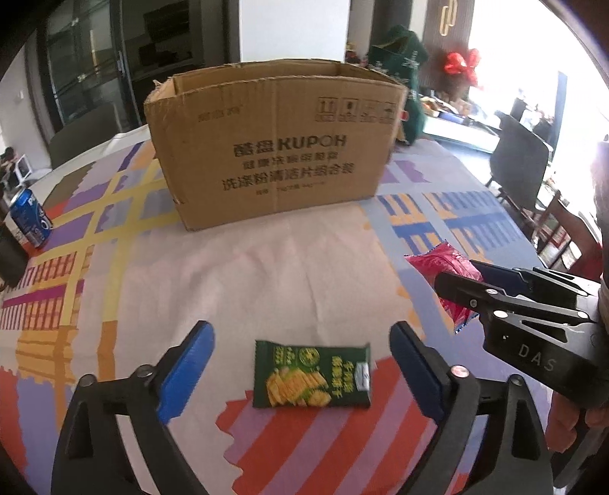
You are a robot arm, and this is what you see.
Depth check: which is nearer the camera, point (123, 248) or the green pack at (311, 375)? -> The green pack at (311, 375)
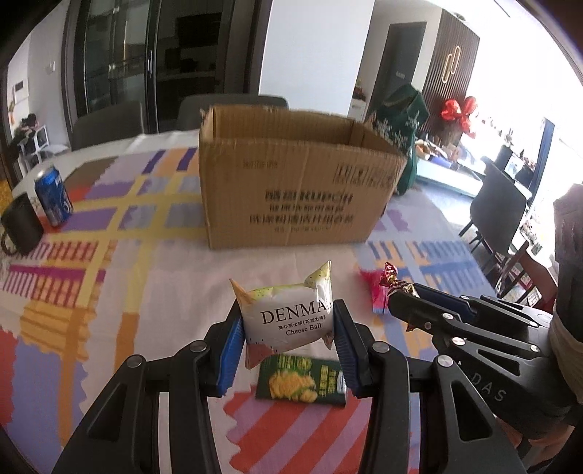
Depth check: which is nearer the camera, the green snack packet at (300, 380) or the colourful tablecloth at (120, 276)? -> The green snack packet
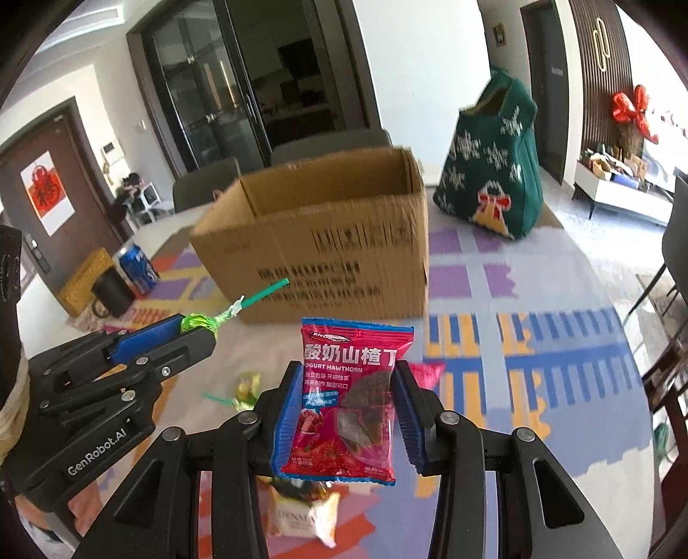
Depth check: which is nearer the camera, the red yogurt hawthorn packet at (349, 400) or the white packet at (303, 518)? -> The red yogurt hawthorn packet
